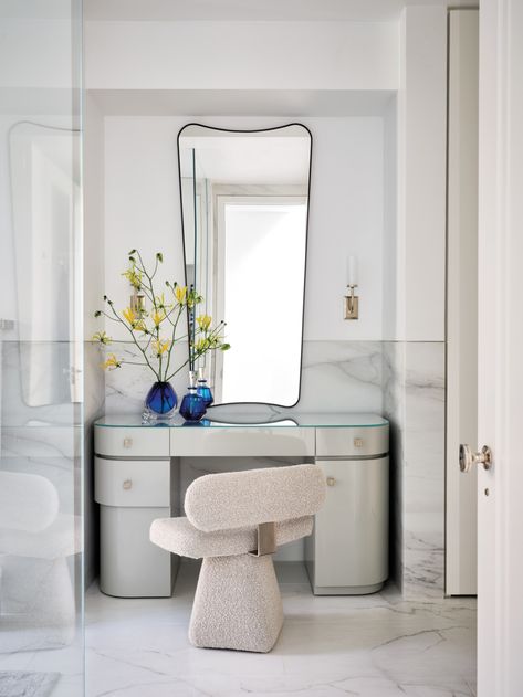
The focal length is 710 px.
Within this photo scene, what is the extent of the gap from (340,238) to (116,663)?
216cm

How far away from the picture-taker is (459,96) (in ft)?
10.0

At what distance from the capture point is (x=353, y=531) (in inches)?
123

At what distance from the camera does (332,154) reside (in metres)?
3.52

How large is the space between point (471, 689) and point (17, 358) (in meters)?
1.91

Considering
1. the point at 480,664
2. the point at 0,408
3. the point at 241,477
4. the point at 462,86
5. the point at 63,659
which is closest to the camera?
the point at 0,408

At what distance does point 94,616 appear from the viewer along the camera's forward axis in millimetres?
2898

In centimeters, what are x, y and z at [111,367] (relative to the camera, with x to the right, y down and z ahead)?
(-74, 9, 349)

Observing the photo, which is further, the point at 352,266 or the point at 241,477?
the point at 352,266

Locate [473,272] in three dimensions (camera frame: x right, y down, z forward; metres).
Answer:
(0.92, -0.33, 3.07)

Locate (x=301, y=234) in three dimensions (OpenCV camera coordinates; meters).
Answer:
(0.20, -0.56, 3.48)

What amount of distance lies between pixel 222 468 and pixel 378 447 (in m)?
0.88

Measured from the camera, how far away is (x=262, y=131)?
3479 mm

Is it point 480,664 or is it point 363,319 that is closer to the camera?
point 480,664

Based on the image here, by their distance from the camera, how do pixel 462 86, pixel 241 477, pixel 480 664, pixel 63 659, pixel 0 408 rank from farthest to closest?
pixel 462 86 → pixel 241 477 → pixel 480 664 → pixel 63 659 → pixel 0 408

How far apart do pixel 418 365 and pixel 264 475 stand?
96 centimetres

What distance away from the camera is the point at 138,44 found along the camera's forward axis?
3135 mm

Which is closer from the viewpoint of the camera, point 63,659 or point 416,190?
point 63,659

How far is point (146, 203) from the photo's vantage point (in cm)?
352

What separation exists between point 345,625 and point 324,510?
0.49 metres

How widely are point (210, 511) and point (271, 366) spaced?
119 cm

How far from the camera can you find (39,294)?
1299mm

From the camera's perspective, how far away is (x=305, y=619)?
9.49ft
